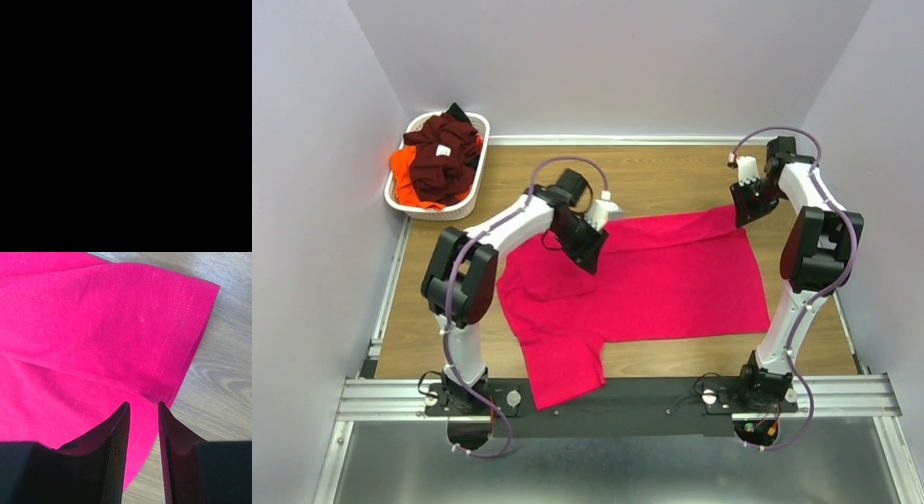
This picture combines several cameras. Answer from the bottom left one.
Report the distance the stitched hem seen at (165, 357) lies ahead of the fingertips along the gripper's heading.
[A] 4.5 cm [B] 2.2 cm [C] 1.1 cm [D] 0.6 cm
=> A
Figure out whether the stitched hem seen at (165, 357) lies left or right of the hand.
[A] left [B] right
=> B
